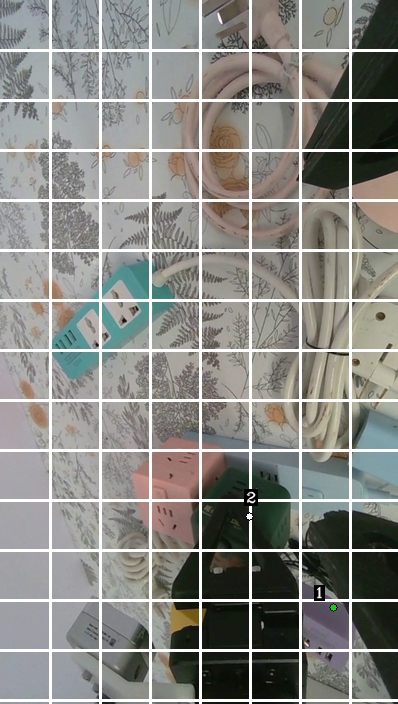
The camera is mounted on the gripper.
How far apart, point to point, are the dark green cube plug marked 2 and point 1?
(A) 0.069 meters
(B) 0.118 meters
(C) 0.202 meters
(C) 0.202 meters
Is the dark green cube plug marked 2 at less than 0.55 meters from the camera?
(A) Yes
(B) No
(A) Yes
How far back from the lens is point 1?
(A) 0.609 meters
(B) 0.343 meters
(B) 0.343 meters
